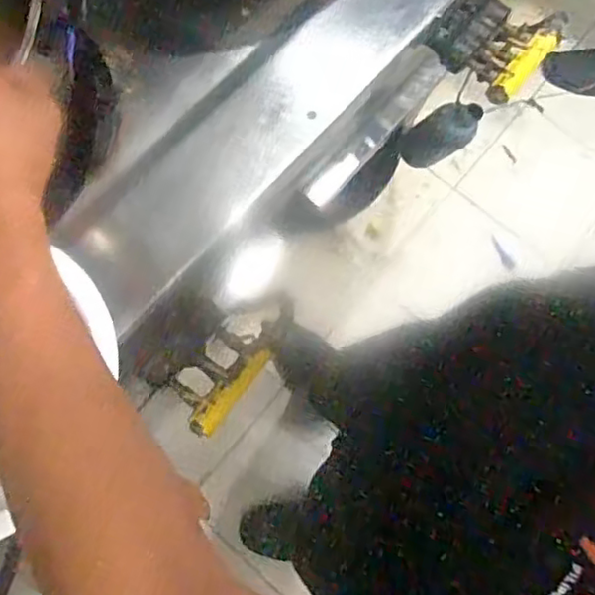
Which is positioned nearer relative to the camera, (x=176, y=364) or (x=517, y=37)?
(x=176, y=364)

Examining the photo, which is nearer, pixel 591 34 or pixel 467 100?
pixel 467 100

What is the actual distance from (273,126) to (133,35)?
176 millimetres

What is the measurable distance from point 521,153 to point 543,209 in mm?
132

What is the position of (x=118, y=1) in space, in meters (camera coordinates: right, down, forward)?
(-0.183, -0.302, 0.604)

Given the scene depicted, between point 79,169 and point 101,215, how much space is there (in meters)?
0.055

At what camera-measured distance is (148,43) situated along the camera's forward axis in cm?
63.5

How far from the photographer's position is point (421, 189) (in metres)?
1.392

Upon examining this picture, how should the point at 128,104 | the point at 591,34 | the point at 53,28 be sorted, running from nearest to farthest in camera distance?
the point at 53,28, the point at 128,104, the point at 591,34

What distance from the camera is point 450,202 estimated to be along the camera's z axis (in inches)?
55.13

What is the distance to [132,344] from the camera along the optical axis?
62.0 cm

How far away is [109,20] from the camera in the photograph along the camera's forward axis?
0.609m

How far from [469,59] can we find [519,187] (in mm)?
749

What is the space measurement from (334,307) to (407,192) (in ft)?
1.001

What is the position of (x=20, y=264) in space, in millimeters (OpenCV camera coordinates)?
(-147, -17, 320)

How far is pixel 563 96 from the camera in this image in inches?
57.90

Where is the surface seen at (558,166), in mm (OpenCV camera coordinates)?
(572, -296, 1468)

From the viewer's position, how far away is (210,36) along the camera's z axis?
65.9cm

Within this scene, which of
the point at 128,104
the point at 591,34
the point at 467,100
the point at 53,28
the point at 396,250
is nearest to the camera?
the point at 53,28

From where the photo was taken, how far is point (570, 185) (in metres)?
1.459

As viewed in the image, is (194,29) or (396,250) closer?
(194,29)

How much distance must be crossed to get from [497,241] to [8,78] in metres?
1.207

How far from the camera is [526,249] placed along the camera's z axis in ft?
4.618
